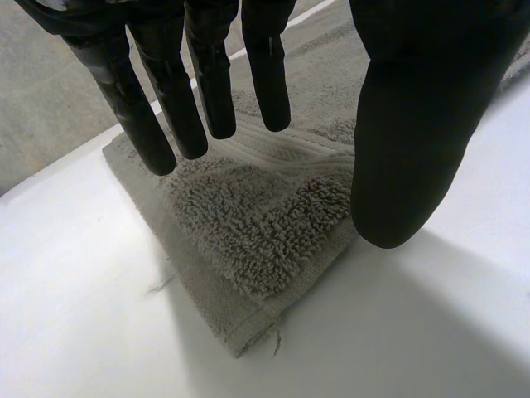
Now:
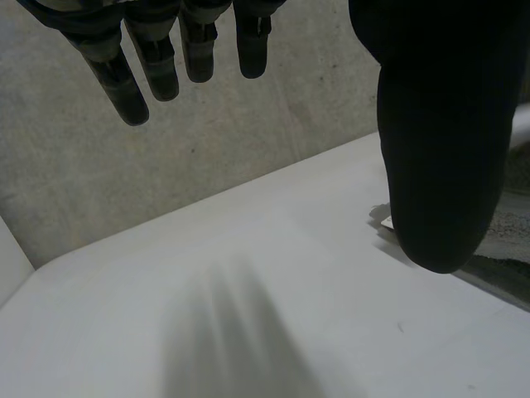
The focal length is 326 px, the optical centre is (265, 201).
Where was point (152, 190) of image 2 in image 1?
[99, 97]
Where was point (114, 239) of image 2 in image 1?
[72, 153]
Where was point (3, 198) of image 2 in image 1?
out of view
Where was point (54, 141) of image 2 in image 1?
out of view
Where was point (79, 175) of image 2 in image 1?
[12, 90]
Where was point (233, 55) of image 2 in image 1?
out of view
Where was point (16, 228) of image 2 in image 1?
out of view
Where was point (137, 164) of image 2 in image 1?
[73, 70]
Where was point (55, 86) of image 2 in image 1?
out of view
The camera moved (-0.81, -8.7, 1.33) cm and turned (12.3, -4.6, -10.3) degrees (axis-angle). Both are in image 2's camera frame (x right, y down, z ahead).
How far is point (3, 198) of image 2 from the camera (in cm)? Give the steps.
Match in image 1: out of view, so can't triangulate
Estimated depth ≈ 58.2 cm
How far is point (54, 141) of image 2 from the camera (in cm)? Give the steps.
Match in image 1: out of view, so can't triangulate
Estimated depth ≈ 58.5 cm
